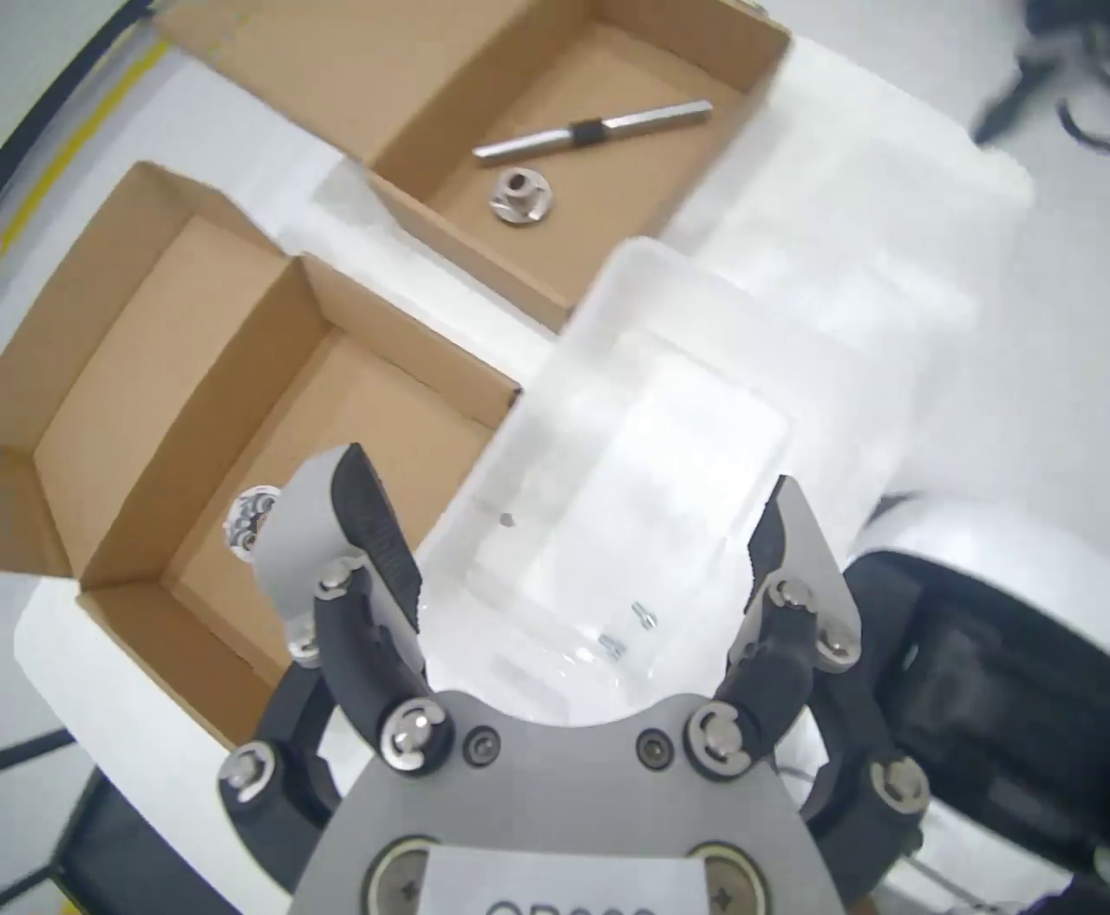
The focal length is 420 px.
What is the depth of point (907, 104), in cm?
34.8
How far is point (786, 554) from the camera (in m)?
0.10
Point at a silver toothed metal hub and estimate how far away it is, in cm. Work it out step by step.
Position in the image: (522, 198)
Endpoints: (495, 186), (549, 207)
Apparent size = √((549 − 495)² + (207 − 186)²) = 58 px
Actual size ≈ 5.3 cm
Distance from the camera = focal length × actual size ÷ apparent size = 420 × 5.3 ÷ 58 = 38.4 cm
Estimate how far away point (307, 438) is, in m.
0.37
